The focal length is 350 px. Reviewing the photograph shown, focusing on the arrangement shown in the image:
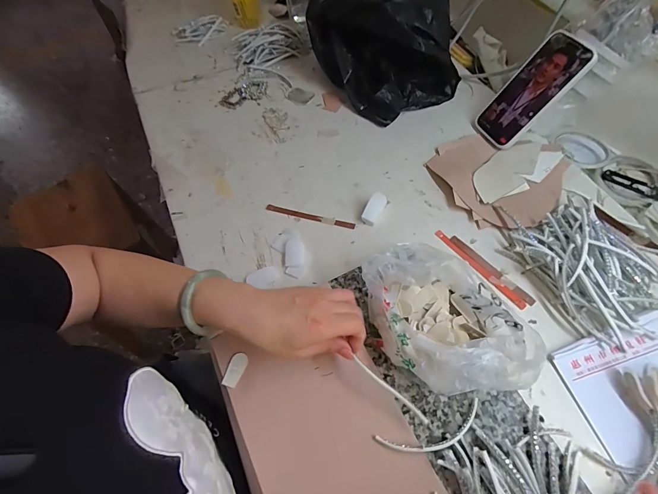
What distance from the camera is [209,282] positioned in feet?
1.20

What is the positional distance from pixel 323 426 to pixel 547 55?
60.6 centimetres

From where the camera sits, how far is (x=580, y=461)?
0.36 m

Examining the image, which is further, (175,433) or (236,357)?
(236,357)

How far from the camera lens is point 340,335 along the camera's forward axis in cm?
35.8

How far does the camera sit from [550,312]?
1.464 feet

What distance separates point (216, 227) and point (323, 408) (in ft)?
0.97

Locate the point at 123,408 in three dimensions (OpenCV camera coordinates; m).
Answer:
(-0.137, 0.108, 0.235)

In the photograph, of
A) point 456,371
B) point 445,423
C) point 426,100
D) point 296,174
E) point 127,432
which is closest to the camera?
point 127,432

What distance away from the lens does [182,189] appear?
1.884 ft

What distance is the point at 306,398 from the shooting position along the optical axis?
1.280ft

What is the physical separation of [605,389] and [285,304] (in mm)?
369

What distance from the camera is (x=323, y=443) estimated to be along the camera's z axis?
37.2 centimetres

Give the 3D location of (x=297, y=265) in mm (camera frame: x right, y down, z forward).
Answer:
(-43, 26, 489)

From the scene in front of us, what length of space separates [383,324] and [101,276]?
0.30 m

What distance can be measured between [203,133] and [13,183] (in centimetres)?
148.2

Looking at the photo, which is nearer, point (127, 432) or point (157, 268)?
point (127, 432)

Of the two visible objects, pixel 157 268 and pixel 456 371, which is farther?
pixel 157 268

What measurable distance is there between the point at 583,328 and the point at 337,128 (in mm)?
470

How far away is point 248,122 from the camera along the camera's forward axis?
63.5 centimetres

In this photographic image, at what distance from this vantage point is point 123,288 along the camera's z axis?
0.35 meters

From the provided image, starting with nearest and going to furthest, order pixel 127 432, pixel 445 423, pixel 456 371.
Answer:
1. pixel 127 432
2. pixel 456 371
3. pixel 445 423

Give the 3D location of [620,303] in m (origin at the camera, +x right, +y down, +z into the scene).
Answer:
(0.356, 0.068, 0.429)
